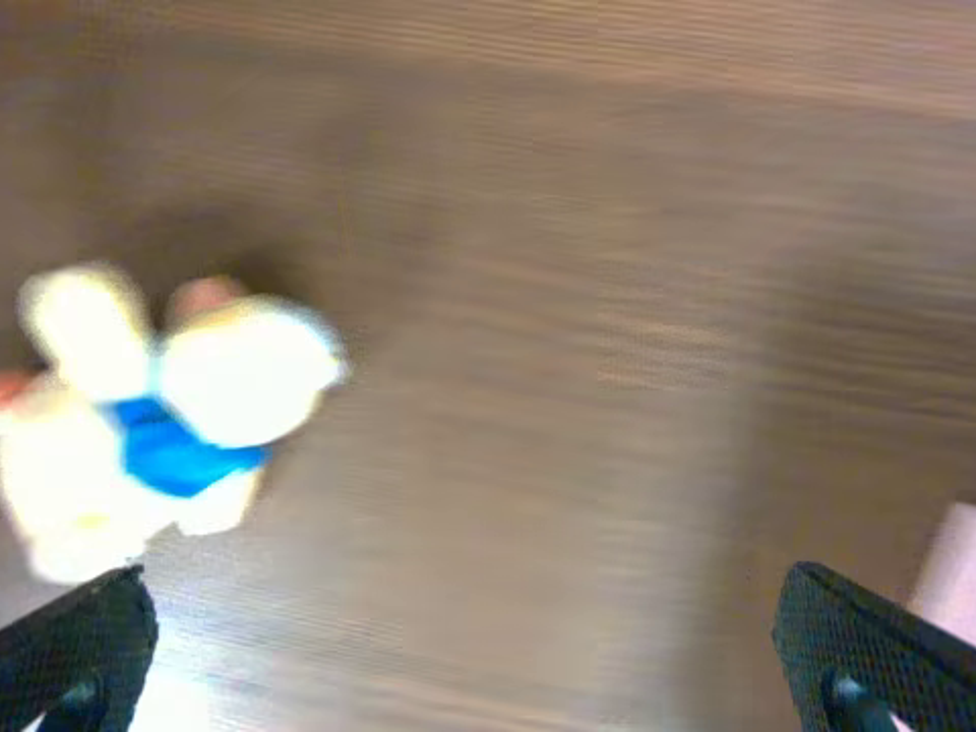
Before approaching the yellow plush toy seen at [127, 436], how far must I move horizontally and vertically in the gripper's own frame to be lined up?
Left by 11.0cm / down by 4.1cm.

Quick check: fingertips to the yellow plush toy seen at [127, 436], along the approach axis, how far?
10.9cm.

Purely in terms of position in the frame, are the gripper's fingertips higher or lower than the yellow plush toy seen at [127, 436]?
Lower.

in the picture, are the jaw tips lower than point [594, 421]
Yes.

